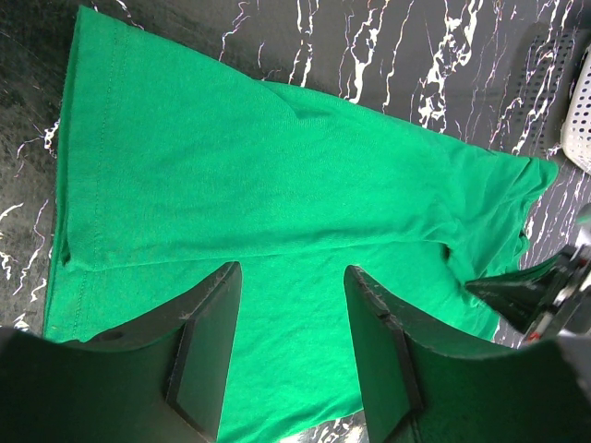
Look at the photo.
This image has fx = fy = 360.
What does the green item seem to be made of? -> Soft fabric
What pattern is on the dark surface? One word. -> Marbled
what depth is the spot seen at x=277, y=165 at
In centimetres, please. -> About 25.7 cm
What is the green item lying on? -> A dark surface with white veins
Relative to the gripper, how far over to the left or right is the spot seen at x=277, y=165 (centimetres)? -> Left by 1.3 cm
